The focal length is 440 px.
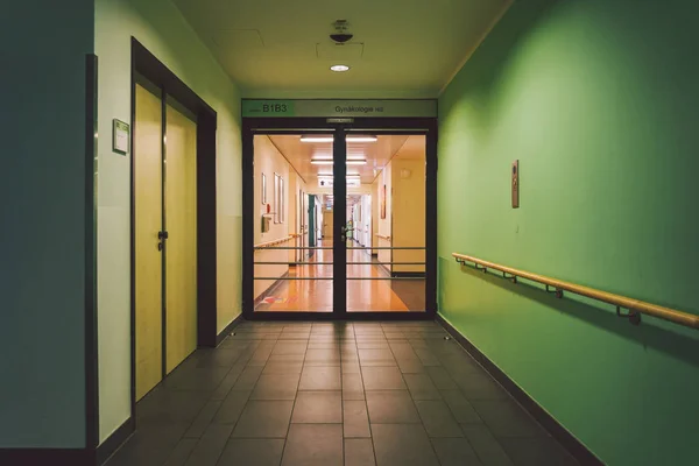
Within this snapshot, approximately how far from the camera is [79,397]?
2.17 meters

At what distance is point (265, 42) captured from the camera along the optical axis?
4027 millimetres

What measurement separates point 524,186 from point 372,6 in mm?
1785

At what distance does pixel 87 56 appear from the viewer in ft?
7.10

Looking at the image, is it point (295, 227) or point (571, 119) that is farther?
point (295, 227)

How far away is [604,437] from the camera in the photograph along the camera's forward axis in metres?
2.07

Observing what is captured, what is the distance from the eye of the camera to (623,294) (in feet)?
6.30

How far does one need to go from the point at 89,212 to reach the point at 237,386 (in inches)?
70.5

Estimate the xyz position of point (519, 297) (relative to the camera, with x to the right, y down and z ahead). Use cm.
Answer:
(120, 46, 309)

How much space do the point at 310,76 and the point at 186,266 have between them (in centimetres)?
252

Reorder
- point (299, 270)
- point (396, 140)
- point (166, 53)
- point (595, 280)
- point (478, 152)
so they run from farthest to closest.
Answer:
point (299, 270) > point (396, 140) > point (478, 152) > point (166, 53) > point (595, 280)

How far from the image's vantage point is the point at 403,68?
4707 mm

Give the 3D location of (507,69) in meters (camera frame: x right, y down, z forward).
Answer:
(1.19, -1.23, 3.29)

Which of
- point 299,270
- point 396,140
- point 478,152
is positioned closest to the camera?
point 478,152

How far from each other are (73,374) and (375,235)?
44.0ft

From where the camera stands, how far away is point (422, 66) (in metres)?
4.68

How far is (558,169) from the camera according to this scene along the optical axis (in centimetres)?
253

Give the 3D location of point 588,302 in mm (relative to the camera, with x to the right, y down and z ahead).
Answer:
(1213, 351, 2215)

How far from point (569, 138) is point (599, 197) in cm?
45

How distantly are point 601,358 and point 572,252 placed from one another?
563 mm

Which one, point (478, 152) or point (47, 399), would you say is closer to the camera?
point (47, 399)

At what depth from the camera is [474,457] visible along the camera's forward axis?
2.32 meters

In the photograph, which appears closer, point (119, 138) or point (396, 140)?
point (119, 138)
